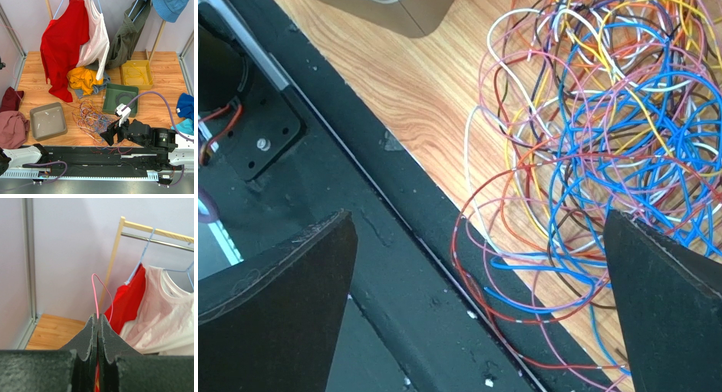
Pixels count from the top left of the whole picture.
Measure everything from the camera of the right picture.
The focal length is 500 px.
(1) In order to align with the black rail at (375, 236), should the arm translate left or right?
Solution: left
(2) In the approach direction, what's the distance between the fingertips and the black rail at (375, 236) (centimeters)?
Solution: 11.2 centimetres
